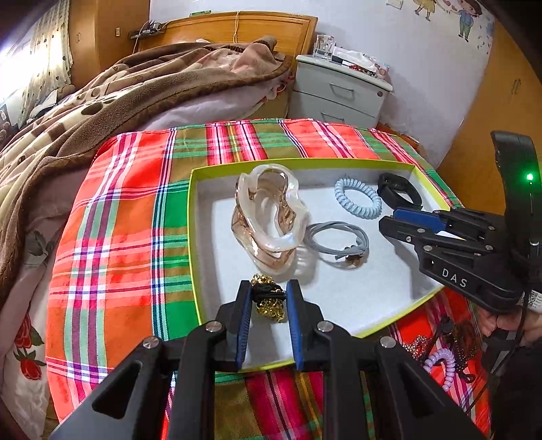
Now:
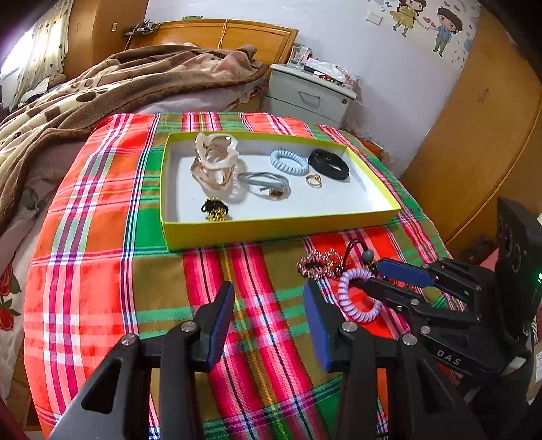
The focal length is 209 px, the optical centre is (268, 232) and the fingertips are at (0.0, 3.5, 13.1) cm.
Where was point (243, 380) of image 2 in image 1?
out of view
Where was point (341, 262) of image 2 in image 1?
[426, 347]
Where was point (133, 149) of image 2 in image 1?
[144, 188]
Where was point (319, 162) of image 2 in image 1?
[393, 195]
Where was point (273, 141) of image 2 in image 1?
[334, 168]
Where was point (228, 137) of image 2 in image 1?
[280, 172]
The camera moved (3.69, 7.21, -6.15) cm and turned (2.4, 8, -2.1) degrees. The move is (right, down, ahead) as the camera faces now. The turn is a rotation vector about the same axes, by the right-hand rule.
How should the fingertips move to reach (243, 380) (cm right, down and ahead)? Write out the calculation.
Match in image 1: out of view, so can't triangulate
Depth: about 11.3 cm
Right of the camera: about -1.6 cm
Down from the camera: about 9.9 cm
From the fingertips = (right, down, depth) - fingertips = (-1.6, 9.9, 11.3) - (0.0, 3.5, 13.1) = (-1.6, 6.4, -1.8) cm
Between the fingers? no
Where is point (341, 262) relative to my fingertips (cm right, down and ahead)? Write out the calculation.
Match in image 1: (426, 347)
Lens distortion: too large to triangulate
Depth: about 18.8 cm
Right of the camera: about 7.0 cm
Down from the camera: about 2.8 cm
From the fingertips = (right, down, depth) - fingertips = (7.0, 2.8, 18.8) - (0.0, 3.5, 13.1) = (7.0, -0.7, 5.7) cm
Between the fingers? no
